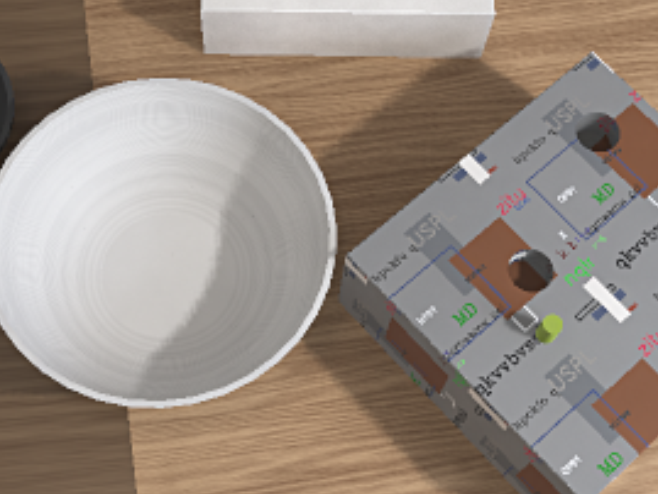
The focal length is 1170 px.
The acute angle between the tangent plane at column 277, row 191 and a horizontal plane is 54 deg.
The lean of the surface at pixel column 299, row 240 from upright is 34 deg.
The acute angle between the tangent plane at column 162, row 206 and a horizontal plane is 9 deg.
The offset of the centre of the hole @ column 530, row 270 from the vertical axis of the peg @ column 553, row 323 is 3 cm.
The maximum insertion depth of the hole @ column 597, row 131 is 2 cm.
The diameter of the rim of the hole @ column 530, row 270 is 2 cm.
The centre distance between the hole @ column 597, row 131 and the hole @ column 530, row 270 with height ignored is 8 cm.
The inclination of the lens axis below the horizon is 68 deg.
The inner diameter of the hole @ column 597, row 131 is 2 cm.
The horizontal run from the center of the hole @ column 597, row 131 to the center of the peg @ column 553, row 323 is 10 cm.
